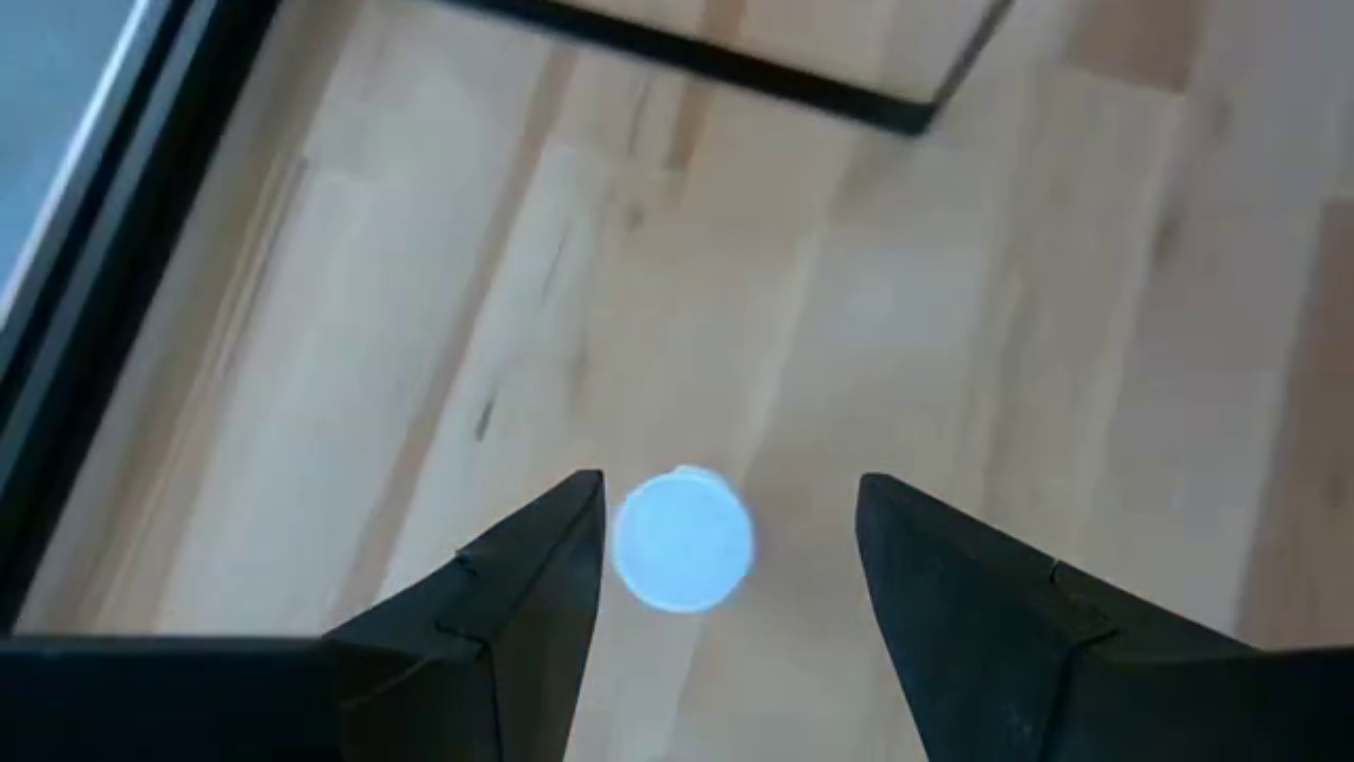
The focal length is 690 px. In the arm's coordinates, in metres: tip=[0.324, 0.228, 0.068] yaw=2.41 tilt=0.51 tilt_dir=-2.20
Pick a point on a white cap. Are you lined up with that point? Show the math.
White cap: at (682, 540)
Going straight down, the gripper lands at: (742, 505)
Offset right in the image ≈ -0.011 m
Offset up in the image ≈ -0.006 m
Image right, in the arm's axes = (cos(yaw), sin(yaw)) = (cos(2.41), sin(2.41)) = (-0.744, 0.668)
Image up, in the arm's axes = (-sin(yaw), cos(yaw)) = (-0.668, -0.744)
Move = offset right × image right + offset up × image up = -0.011 × (-0.744, 0.668) + (-0.006) × (-0.668, -0.744) = (0.012, -0.003) m
Target = tip + move = (0.324, 0.228) + (0.012, -0.003) = (0.336, 0.225) m
Distance to move = √(0.012² + (-0.003)²) = 0.012 m
Lined up (within 0.02 m)? 0.012 < 0.02, so yes
